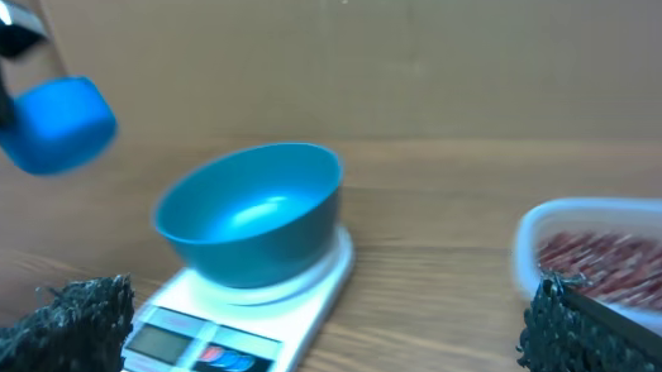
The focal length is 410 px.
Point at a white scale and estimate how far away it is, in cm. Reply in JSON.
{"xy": [218, 332], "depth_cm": 32.3}
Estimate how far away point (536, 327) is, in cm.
9.3
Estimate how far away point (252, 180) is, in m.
0.44
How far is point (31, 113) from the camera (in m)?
0.31
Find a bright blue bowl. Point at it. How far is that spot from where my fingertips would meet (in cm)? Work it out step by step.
Where the fingertips would meet: at (333, 299), depth ≈ 9.5 cm
Bright blue bowl: at (246, 215), depth ≈ 43.4 cm
Forward = object depth - fingertip depth = 43.4 - 9.5 = 33.9 cm
Right of the fingertips ≈ -9.3 cm
Down from the fingertips ≈ 3.6 cm
Distance = √(forward² + right² + down²) = √(33.9² + (-9.3)² + 3.6²) = 35.3 cm
